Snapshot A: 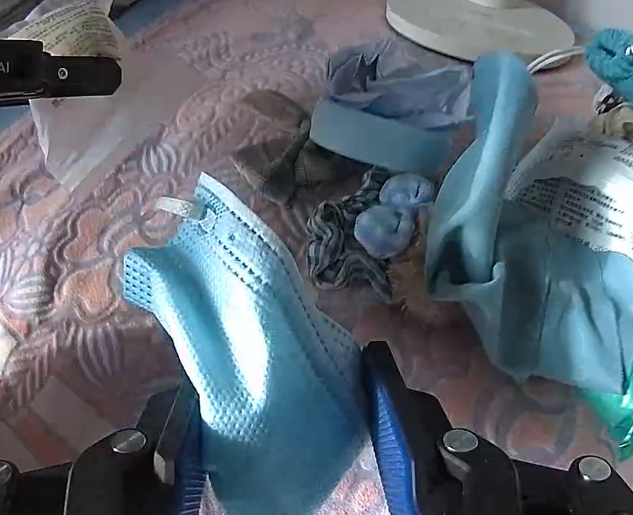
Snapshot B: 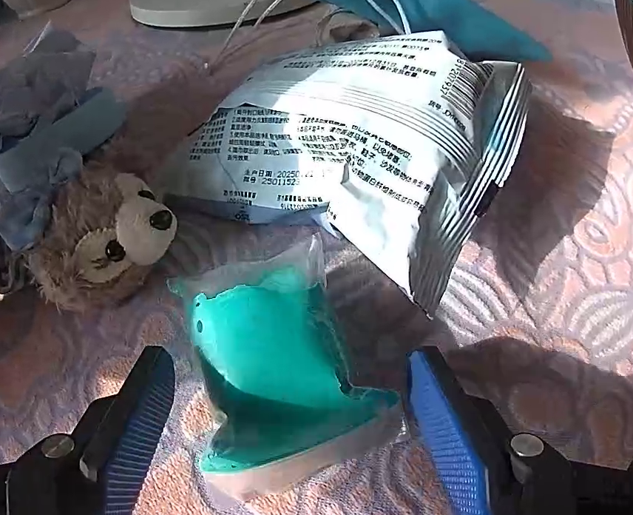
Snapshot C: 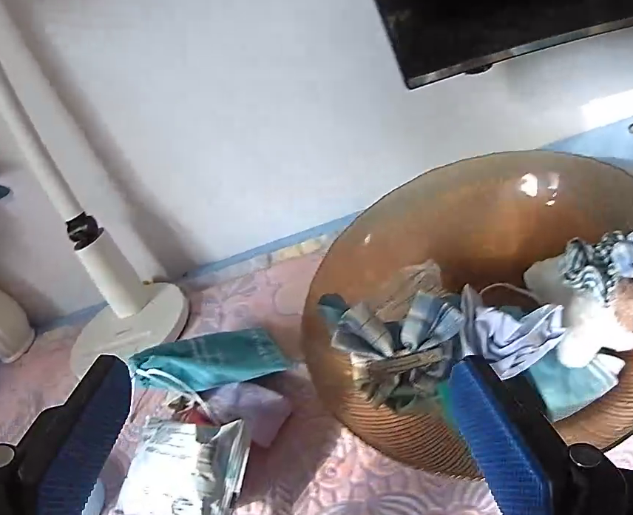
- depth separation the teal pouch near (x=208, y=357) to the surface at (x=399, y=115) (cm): 11.7
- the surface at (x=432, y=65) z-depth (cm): 32.6
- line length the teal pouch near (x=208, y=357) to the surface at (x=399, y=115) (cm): 30.7
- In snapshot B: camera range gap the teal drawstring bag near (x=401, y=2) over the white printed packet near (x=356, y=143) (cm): 5.0
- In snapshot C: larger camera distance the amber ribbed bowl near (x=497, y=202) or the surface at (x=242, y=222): surface at (x=242, y=222)
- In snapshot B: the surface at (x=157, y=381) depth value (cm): 9.9
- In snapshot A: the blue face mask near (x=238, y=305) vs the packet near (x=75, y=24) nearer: blue face mask
